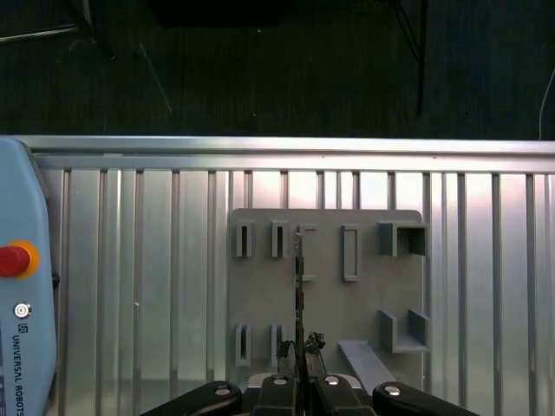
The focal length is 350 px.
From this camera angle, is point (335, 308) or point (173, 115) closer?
point (335, 308)

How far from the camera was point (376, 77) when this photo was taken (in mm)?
1226

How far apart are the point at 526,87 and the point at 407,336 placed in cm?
132.3

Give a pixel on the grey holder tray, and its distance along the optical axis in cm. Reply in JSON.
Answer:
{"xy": [329, 300], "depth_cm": 36.7}

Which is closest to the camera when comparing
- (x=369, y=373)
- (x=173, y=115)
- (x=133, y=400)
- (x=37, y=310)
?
(x=369, y=373)

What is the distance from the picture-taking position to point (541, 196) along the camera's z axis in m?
0.385

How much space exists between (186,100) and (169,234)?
3.127ft

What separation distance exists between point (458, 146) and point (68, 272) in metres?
0.449

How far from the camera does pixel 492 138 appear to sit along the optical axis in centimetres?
122.7

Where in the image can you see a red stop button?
(9, 260)

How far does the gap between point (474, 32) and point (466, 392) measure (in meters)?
1.338

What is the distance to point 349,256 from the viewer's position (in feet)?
1.183

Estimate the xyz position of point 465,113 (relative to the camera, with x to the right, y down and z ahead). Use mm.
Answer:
(682, -356, 1229)

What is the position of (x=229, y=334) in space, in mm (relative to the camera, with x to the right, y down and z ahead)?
(-50, 131, 367)

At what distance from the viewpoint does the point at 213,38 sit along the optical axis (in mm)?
1217

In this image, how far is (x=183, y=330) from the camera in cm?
36.9

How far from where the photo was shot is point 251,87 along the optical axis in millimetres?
1211

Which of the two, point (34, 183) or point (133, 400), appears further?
point (133, 400)

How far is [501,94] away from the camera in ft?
4.068
